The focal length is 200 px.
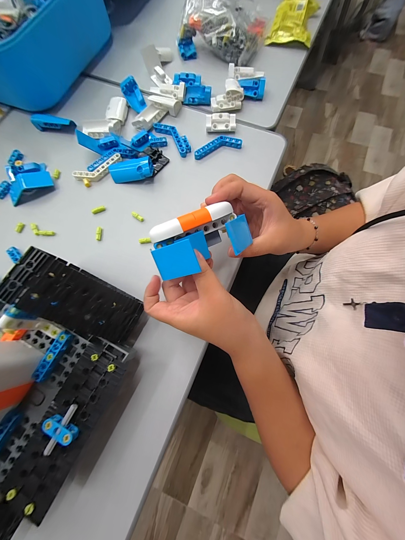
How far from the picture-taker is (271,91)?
0.36 metres

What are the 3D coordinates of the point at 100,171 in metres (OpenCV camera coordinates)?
(-0.162, -0.157, 0.313)

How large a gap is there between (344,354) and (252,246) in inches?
5.16

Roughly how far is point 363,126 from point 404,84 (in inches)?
14.72

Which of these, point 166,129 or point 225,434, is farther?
point 225,434

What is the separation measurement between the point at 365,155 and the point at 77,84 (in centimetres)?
127.4

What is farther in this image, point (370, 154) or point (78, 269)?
point (370, 154)

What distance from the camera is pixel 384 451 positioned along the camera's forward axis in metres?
0.14

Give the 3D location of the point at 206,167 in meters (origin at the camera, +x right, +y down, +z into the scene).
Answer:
(0.007, -0.170, 0.326)

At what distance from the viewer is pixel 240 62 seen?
37.1 centimetres

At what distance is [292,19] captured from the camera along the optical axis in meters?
0.39

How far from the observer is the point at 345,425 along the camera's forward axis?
0.16 meters

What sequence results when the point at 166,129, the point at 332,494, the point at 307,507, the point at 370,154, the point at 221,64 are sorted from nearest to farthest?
1. the point at 332,494
2. the point at 307,507
3. the point at 166,129
4. the point at 221,64
5. the point at 370,154

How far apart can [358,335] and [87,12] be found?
2.226ft

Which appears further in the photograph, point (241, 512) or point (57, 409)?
point (241, 512)

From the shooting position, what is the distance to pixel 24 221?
299mm

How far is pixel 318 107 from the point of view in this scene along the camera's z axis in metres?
1.12

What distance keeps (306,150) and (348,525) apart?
4.448ft

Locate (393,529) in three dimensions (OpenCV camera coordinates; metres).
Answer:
(0.123, 0.166, 0.126)

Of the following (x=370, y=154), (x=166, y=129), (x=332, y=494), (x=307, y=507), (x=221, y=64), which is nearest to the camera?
(x=332, y=494)

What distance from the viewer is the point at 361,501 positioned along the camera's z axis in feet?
0.49

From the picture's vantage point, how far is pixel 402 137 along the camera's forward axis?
1046mm

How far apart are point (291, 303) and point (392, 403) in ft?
0.51
